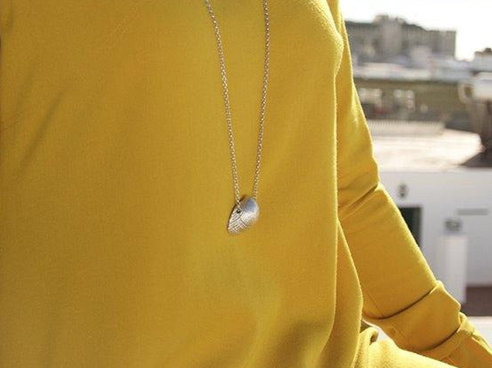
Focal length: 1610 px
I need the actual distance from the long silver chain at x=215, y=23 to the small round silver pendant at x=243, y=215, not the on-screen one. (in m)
0.18 m
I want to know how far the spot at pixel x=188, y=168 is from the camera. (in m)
The spot at pixel x=188, y=168 sits about 1.48 m away.
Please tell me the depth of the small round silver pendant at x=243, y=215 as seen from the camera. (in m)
Close to 1.51 m.
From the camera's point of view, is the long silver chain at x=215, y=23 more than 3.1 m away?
No.
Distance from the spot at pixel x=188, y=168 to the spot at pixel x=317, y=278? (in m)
About 0.20 m, straight-line.
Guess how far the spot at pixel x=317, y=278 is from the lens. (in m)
The spot at pixel x=317, y=278 sits about 1.58 m away.
